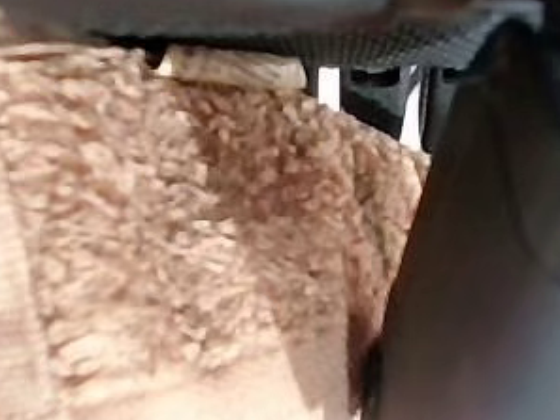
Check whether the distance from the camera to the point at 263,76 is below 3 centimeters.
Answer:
no
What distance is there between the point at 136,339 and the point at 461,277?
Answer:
They're about 40 millimeters apart.
